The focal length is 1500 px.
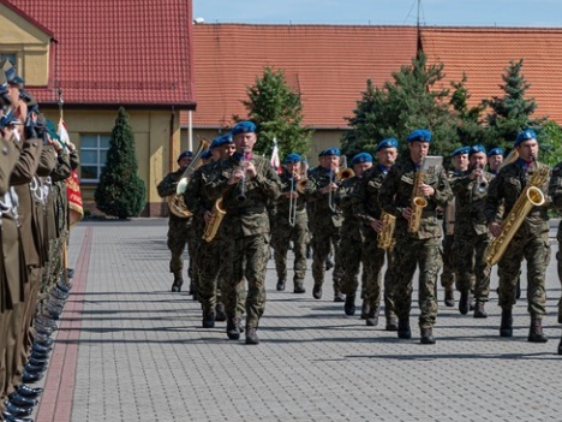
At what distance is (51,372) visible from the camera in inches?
519

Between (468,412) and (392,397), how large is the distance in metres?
1.00

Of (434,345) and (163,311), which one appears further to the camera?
(163,311)

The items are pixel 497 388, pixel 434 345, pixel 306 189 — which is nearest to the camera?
pixel 497 388

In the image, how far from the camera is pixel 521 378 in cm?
1267

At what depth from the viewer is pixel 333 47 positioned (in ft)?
228

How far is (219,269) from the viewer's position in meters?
17.3

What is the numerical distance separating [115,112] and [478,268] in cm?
4019

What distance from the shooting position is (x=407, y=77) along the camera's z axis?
43317mm

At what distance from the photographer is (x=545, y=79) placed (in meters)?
70.5

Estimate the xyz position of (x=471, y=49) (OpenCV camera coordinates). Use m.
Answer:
(8.98, -7.59, 70.97)

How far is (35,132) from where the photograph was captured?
10.3 metres

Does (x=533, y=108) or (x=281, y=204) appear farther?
(x=533, y=108)

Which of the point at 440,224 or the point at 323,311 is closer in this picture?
the point at 440,224

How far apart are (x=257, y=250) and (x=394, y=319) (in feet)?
9.40

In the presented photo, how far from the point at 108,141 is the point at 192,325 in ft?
134

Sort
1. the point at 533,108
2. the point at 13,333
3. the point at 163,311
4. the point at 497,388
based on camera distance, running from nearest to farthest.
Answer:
the point at 13,333
the point at 497,388
the point at 163,311
the point at 533,108

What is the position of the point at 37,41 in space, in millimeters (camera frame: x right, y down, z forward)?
(-8984, -6253, 56427)

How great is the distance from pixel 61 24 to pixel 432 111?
70.8 feet

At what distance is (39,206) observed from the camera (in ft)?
37.8

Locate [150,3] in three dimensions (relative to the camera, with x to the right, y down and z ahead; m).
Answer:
(-5.17, -8.26, 60.53)

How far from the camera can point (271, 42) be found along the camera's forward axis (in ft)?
228

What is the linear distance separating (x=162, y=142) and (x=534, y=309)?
43218 millimetres
